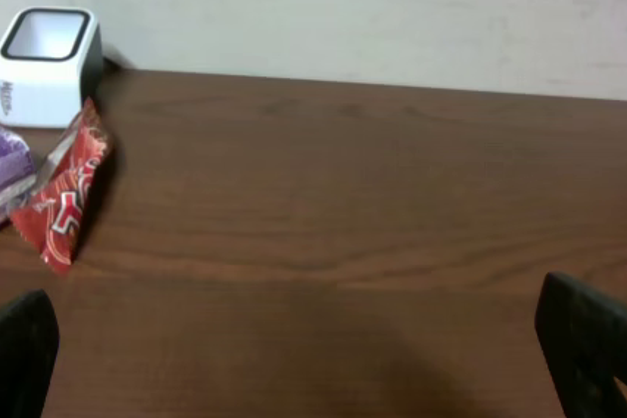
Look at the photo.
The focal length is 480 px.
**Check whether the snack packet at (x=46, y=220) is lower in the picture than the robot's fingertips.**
no

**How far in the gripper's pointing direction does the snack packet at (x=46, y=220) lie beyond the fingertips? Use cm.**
about 19.6 cm

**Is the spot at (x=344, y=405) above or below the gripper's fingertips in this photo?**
below

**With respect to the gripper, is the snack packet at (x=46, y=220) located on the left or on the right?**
left

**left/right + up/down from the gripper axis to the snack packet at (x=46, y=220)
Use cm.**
left: 16.1 cm, then down: 10.2 cm

